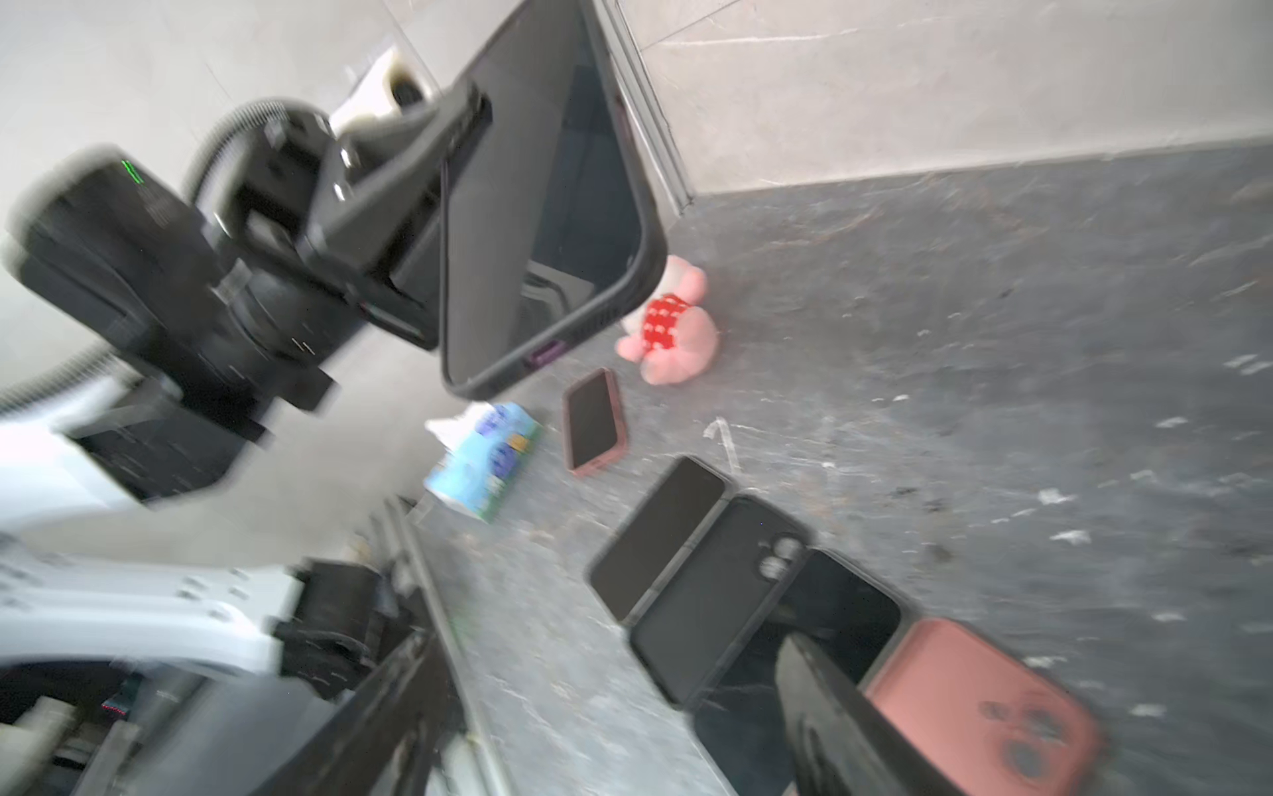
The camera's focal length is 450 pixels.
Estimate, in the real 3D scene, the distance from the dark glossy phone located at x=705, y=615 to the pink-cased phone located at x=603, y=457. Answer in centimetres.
About 20.5 centimetres

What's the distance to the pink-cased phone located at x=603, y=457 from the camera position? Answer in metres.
About 0.502 metres

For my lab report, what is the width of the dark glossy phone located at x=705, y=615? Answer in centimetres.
About 7.2 centimetres

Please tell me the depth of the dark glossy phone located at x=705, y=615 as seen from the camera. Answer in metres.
About 0.337 metres

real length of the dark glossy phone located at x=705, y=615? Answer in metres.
About 0.152 metres

